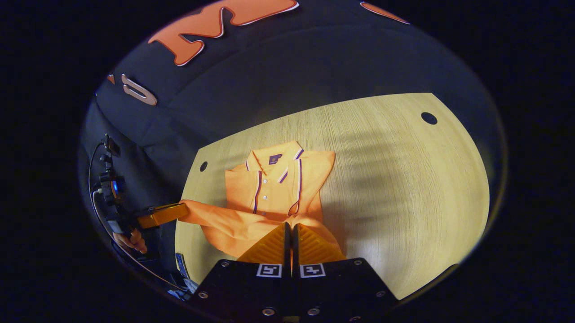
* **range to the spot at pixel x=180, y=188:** 76.9 centimeters
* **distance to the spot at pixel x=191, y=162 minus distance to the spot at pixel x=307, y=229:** 61.9 centimeters
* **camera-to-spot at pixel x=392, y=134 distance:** 27.9 centimeters
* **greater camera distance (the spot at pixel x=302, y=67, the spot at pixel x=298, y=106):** The spot at pixel x=298, y=106
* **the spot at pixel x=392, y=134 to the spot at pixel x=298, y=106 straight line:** 29.3 centimeters
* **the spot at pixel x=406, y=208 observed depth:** 18.8 centimeters
